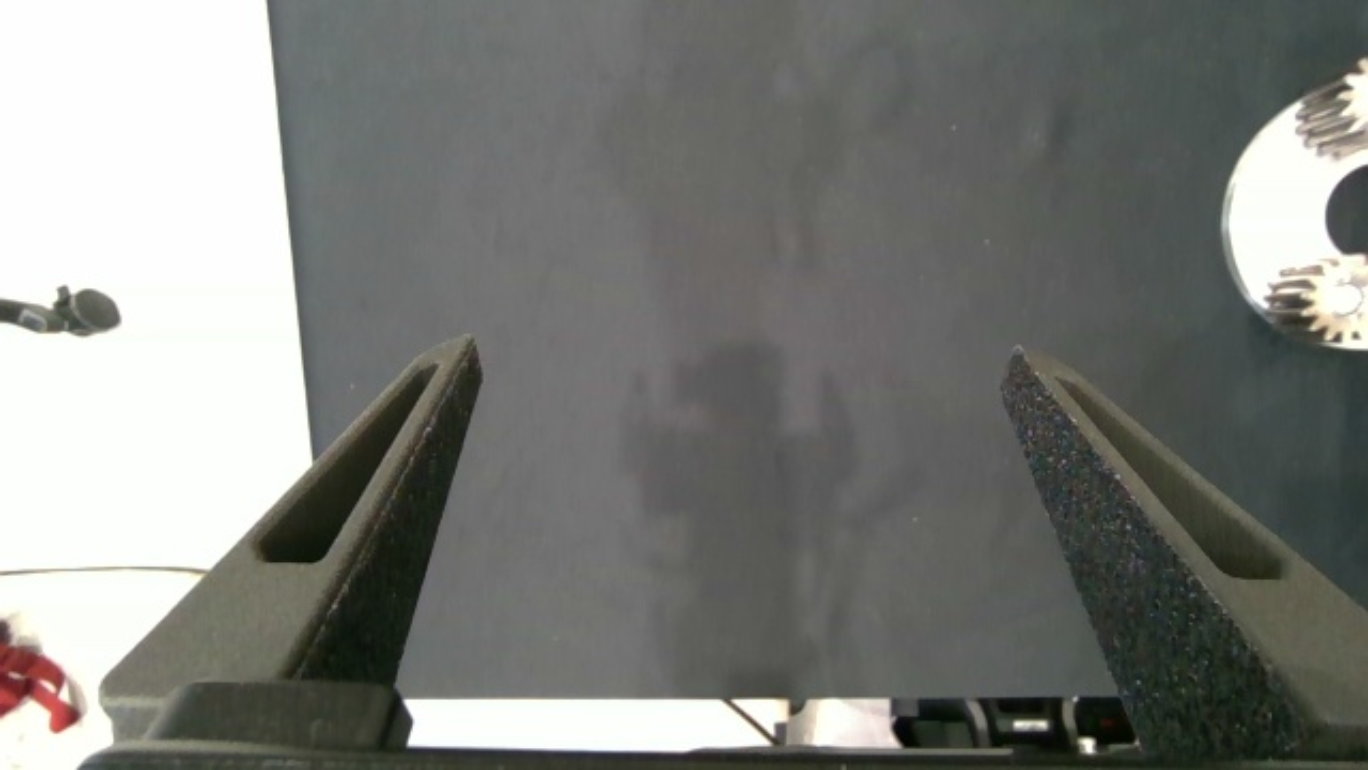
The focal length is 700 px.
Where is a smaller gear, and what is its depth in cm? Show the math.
Location: (1317, 296)
Endpoints: (1316, 262), (1316, 334)
Size in pixels = 334 - 262 = 72 px
True size ≈ 3.8 cm
Depth = focal length · true size / size in pixels = 700 · 3.8 / 72 = 36.9 cm
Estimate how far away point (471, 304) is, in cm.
40.8
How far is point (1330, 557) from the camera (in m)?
0.382
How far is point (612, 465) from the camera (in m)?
0.411
